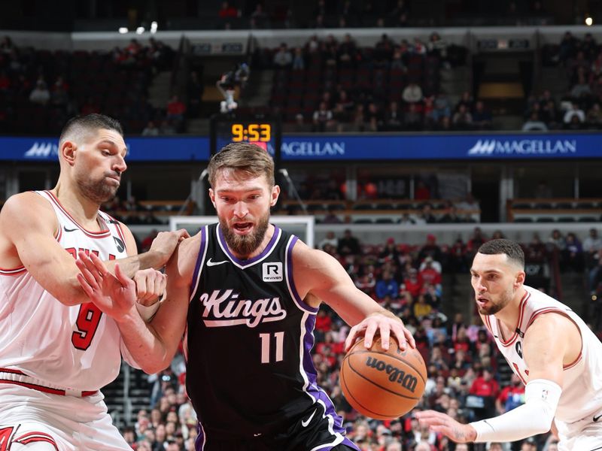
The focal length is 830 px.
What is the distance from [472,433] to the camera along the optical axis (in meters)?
4.04

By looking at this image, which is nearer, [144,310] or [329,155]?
[144,310]

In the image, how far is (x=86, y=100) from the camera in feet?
79.8

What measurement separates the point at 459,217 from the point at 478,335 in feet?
20.9

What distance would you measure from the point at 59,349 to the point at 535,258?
1660 cm

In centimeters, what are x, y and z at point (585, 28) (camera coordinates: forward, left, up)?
(2619, -901, 625)

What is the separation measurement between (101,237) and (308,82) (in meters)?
20.9

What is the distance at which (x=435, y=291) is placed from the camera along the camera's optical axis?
1731cm

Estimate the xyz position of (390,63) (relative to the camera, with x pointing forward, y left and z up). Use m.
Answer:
(24.94, -2.69, 4.89)

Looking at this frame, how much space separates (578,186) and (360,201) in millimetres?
6696

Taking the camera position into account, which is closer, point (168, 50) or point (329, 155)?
point (329, 155)

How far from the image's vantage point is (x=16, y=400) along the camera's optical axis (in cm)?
411

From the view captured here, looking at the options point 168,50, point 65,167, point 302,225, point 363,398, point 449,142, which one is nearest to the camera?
point 363,398

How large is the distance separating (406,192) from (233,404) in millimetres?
20640

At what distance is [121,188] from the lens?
2562 cm

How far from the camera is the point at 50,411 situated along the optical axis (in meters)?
4.16

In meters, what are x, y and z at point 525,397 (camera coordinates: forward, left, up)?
(4.49, -1.22, -0.93)

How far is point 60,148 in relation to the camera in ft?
15.0

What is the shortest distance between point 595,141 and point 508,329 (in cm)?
1804

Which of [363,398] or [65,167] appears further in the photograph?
[65,167]

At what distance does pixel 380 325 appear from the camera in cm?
370

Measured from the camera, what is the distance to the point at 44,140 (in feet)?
75.9

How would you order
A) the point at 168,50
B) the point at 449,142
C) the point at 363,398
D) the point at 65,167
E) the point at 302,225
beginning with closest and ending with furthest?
the point at 363,398
the point at 65,167
the point at 302,225
the point at 449,142
the point at 168,50
